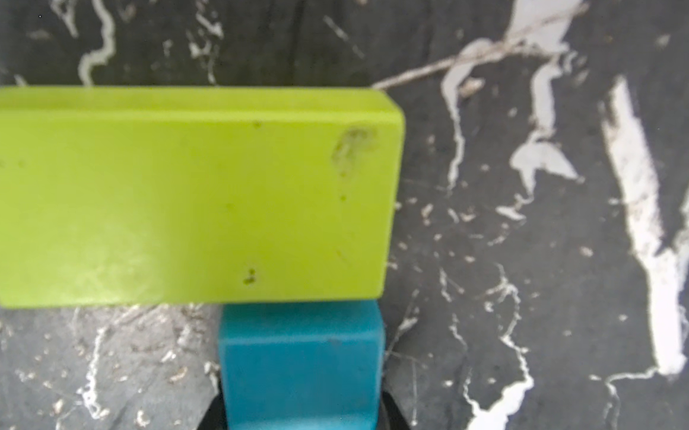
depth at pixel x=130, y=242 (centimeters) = 5.3
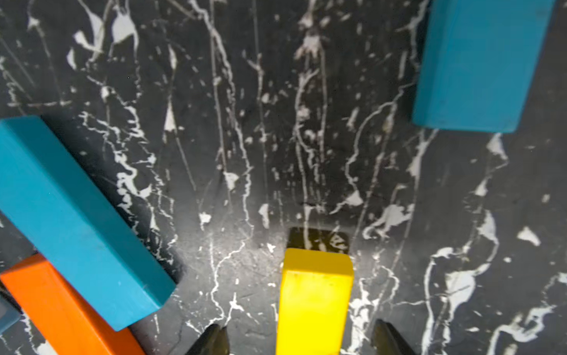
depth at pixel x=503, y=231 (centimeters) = 10.4
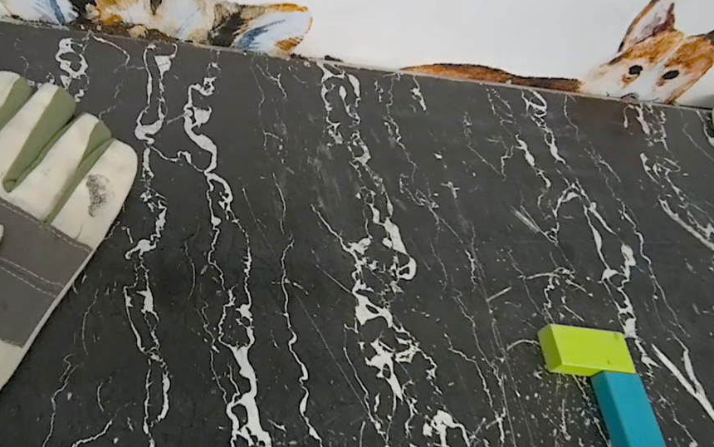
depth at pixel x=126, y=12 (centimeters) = 46.7
